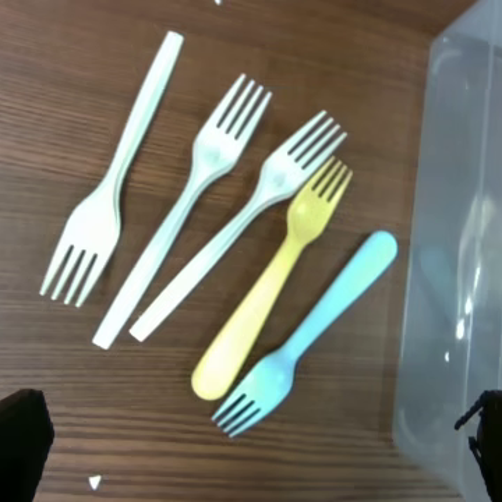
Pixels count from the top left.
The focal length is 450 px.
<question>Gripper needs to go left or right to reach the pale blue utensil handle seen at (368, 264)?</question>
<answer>right</answer>
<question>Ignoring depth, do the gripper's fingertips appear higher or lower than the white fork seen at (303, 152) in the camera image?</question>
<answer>lower</answer>
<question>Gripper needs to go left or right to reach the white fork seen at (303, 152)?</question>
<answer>right</answer>
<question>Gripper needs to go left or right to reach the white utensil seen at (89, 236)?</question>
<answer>left</answer>
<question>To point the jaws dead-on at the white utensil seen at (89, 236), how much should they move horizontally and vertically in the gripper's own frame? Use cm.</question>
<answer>left by 9.2 cm, down by 2.5 cm</answer>
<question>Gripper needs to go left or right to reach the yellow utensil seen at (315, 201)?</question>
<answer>right</answer>
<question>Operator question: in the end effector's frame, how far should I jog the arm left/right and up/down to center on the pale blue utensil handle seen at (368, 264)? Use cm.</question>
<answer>right by 6.5 cm, down by 5.9 cm</answer>
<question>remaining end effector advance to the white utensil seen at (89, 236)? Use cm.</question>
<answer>14.6 cm</answer>
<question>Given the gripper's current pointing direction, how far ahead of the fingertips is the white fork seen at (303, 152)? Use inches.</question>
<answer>8.3 in</answer>
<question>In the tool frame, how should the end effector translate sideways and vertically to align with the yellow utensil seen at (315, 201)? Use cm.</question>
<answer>right by 3.1 cm, down by 2.3 cm</answer>
